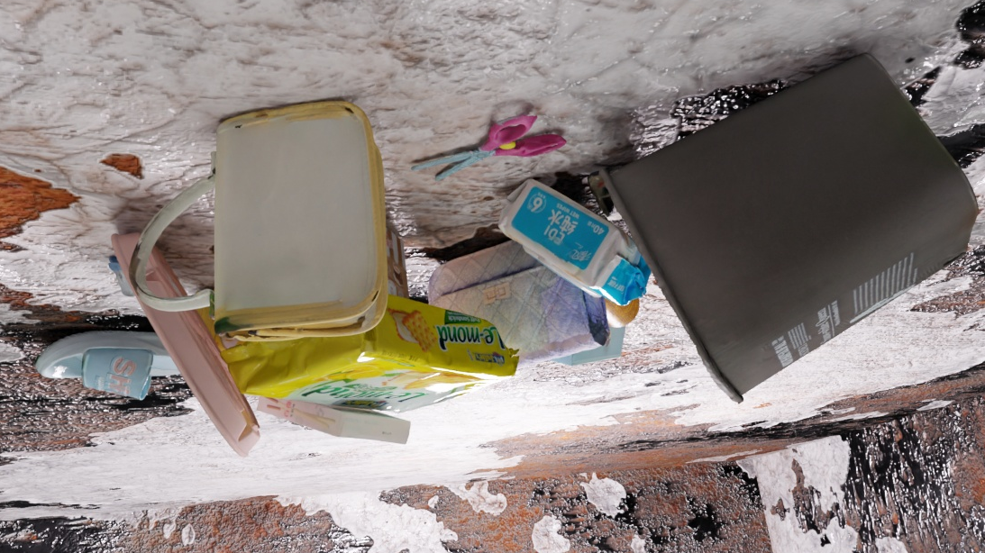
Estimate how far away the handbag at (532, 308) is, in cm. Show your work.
Edges: (449, 261), (594, 351)
Real size ≈ 18.1 cm
Apparent size = sqrt((594 - 449)^2 + (351 - 261)^2) = 171 px
Focal length ≈ 830 px
Distance = focal length * real size / apparent size = 830 * 18.1 / 171 = 87.9 cm
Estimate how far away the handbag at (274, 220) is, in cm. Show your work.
Edges: (130, 257), (388, 257)
Real size ≈ 18.5 cm
Apparent size = 388 - 130 = 258 px
Distance = focal length * real size / apparent size = 830 * 18.5 / 258 = 59.5 cm
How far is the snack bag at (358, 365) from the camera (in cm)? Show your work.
Edges: (252, 395), (488, 321)
Real size ≈ 22.8 cm
Apparent size = sqrt((488 - 252)^2 + (395 - 321)^2) = 247 px
Distance = focal length * real size / apparent size = 830 * 22.8 / 247 = 76.6 cm
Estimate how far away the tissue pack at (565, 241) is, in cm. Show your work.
Edges: (508, 199), (646, 286)
Real size ≈ 14.9 cm
Apparent size = sqrt((646 - 508)^2 + (286 - 199)^2) = 163 px
Distance = focal length * real size / apparent size = 830 * 14.9 / 163 = 75.9 cm
